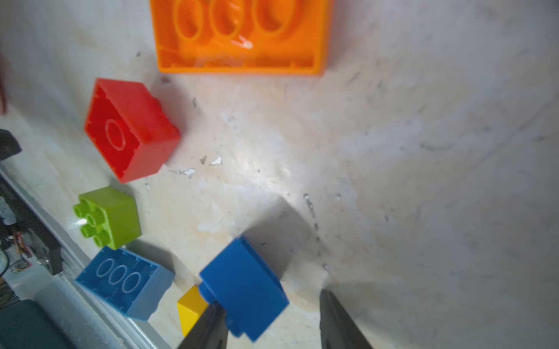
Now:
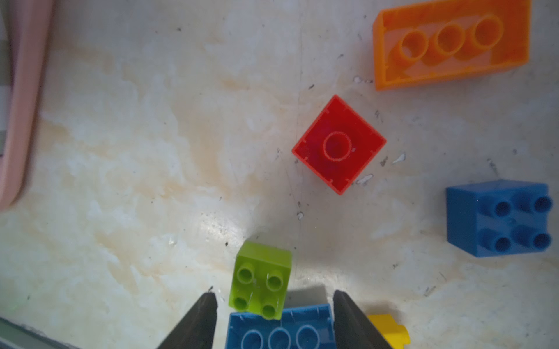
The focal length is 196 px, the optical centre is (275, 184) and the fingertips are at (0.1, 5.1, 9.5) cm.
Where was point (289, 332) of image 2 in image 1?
[127, 271]
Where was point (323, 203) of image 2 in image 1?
[161, 182]
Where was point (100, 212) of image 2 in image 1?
[42, 136]
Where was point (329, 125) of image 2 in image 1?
[105, 110]
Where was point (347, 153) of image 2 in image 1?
[122, 144]
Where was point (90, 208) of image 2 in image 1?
[37, 132]
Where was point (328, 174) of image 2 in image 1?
[113, 160]
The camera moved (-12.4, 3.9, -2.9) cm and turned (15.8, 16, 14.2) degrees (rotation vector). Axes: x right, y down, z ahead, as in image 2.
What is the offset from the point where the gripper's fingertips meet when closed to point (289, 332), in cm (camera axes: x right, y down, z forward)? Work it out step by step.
Same point in image 1: (127, 271)
Lens distortion: small
Without the rotation = (127, 271) rotated by (-15.8, -16, -14.2) degrees = (5, 470)
Disparity in x = 5 - 289 = -284 px
Pixels from centre = 5 - 275 = -270 px
Depth = (focal length * move right - pixels from centre * move ahead) / disparity = (196 * (-12.4) - (-270) * (-2.9)) / (-284) = (-2430.4 - 783) / (-284) = -3213.4 / (-284) = 11.3 cm
Right of the camera: about 0.8 cm
Down from the camera: about 7.9 cm
From the fingertips = (right, down, depth) - fingertips = (0.8, 7.9, 11.3) - (0.1, 5.1, 9.5) = (0.7, 2.8, 1.8) cm
Is that point where the fingertips would close? no
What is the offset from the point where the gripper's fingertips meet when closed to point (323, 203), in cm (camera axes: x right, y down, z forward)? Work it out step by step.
Same point in image 1: (161, 182)
Lens distortion: small
Without the rotation = (161, 182) rotated by (-15.8, -16, -14.2) degrees = (71, 290)
Disparity in x = 71 - 323 = -252 px
Pixels from centre = 71 - 275 = -204 px
Depth = (focal length * move right - pixels from centre * move ahead) / disparity = (196 * (-12.4) - (-204) * (-2.9)) / (-252) = (-2430.4 - 591.6) / (-252) = -3022 / (-252) = 12.0 cm
Right of the camera = (x - centre x) * depth / focal length = (323 - 275) * 12.0 / 196 = 2.9 cm
Down from the camera = (y - centre y) * depth / focal length = (203 - 184) * 12.0 / 196 = 1.2 cm
From the fingertips = (right, down, depth) - fingertips = (2.9, 1.2, 12.0) - (0.1, 5.1, 9.5) = (2.8, -3.9, 2.5) cm
Is that point where the fingertips would close? no
